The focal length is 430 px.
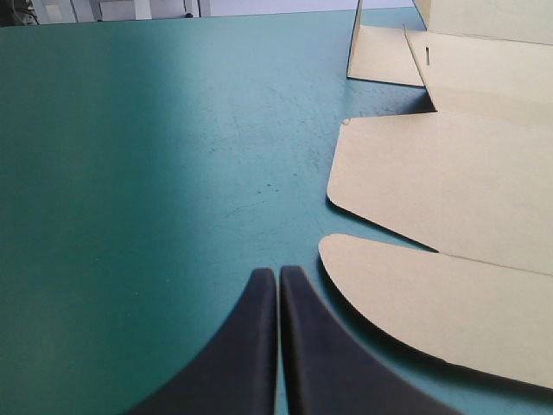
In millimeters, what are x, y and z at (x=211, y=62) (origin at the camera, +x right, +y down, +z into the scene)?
(-88, -174, 604)

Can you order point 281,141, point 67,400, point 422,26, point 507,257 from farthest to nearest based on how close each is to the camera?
1. point 422,26
2. point 281,141
3. point 507,257
4. point 67,400

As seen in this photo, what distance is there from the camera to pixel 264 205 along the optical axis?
1.268ft

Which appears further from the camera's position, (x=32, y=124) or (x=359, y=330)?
(x=32, y=124)

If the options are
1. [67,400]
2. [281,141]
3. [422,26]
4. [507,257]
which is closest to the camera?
[67,400]

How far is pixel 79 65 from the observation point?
586 mm

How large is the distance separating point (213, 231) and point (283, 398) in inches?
5.88

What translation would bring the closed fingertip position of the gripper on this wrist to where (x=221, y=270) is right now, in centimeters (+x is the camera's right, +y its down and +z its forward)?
(-4.2, 3.3, 21.0)

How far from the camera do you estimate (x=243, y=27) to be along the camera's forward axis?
0.707 meters

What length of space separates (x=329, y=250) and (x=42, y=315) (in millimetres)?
214

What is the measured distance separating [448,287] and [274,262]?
0.132m

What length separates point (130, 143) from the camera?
17.88 inches

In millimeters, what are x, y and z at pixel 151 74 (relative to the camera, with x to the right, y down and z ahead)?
(-162, -149, 572)

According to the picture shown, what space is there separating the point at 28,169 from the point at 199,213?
181 millimetres

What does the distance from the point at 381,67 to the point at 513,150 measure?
22.3 centimetres

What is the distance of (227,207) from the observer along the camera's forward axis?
38.3 centimetres

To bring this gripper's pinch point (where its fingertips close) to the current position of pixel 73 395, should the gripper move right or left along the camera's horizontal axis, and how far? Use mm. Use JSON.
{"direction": "left", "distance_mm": 121}

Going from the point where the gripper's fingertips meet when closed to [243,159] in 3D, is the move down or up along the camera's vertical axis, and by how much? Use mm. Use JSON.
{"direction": "up", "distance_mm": 59}

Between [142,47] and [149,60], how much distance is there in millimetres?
47

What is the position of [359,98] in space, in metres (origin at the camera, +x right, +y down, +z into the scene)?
(0.109, -0.111, 0.540)

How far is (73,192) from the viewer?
394mm

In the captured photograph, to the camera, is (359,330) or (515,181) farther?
(515,181)

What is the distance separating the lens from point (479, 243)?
0.357 metres

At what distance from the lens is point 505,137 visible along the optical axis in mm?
477

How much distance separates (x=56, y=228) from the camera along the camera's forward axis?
36.0 centimetres

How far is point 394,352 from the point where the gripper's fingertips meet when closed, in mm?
197
